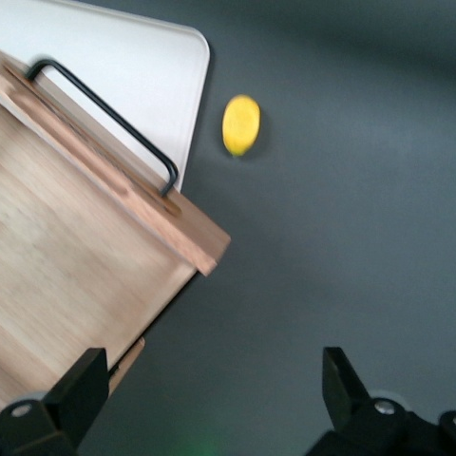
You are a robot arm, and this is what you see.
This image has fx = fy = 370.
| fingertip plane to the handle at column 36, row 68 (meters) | 0.211 |
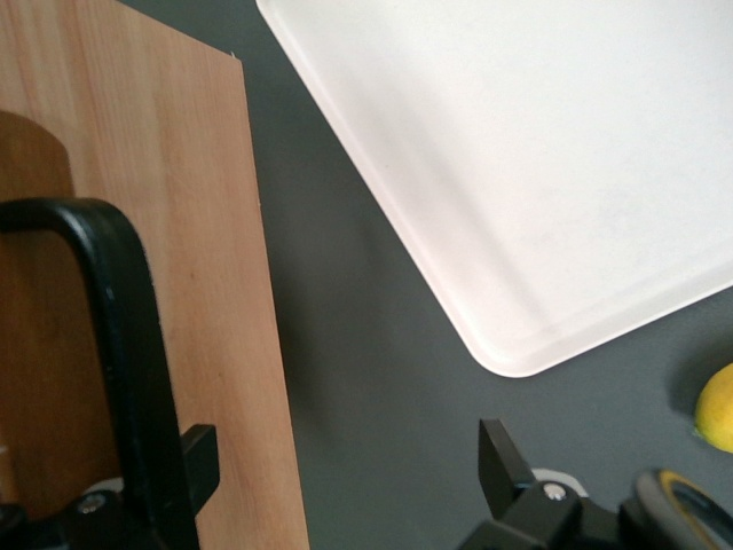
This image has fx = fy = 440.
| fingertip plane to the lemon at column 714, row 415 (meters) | 0.099 |
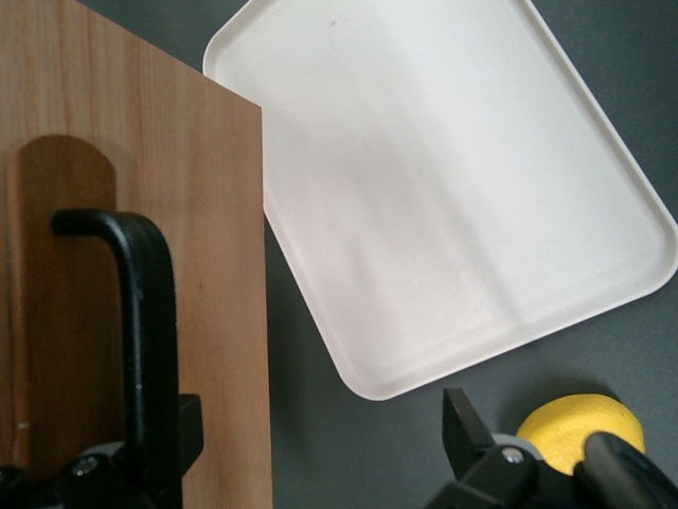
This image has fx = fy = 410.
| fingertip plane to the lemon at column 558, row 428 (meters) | 0.099 |
